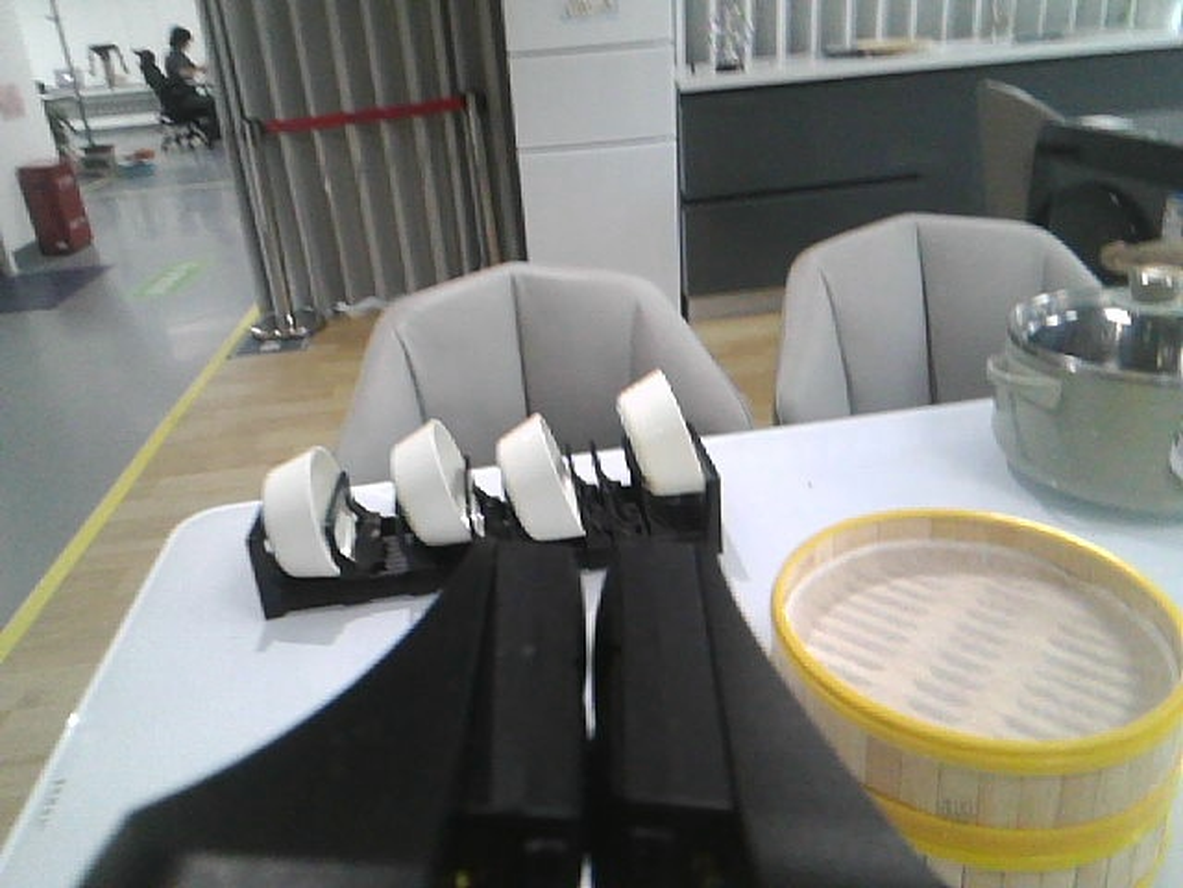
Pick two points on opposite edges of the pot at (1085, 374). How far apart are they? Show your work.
Real size ~ 19.9 cm
Edges: (1085, 291), (1085, 498)
Size in the image = 498 - 291 = 207 px
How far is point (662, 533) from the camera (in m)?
0.805
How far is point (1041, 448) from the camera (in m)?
0.830
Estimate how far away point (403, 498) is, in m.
0.770
